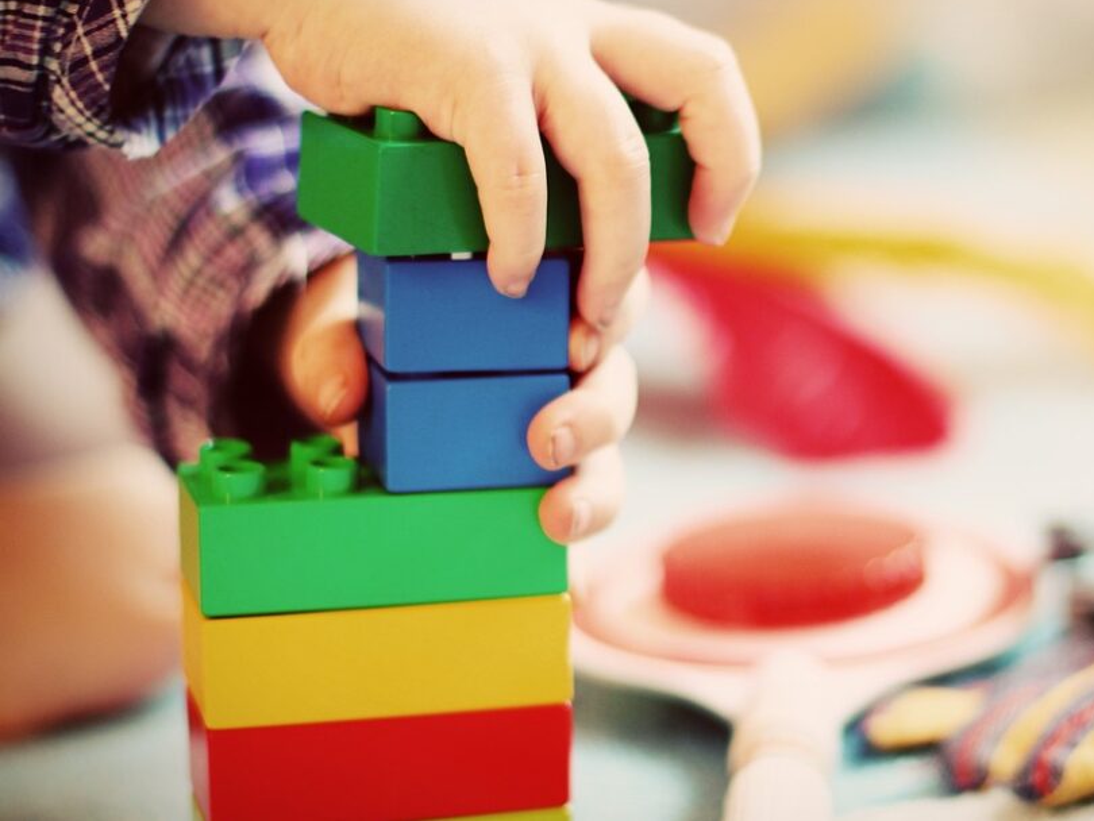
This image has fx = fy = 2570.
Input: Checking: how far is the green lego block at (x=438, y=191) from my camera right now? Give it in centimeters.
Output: The depth is 42.0 centimeters.
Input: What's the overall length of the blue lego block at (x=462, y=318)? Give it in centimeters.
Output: About 3.5 centimeters.
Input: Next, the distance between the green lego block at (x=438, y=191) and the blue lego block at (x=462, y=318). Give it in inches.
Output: ~0.9 inches
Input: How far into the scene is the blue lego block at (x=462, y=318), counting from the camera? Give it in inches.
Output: Looks like 16.9 inches.
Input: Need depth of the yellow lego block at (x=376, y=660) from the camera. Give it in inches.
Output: Roughly 17.1 inches.
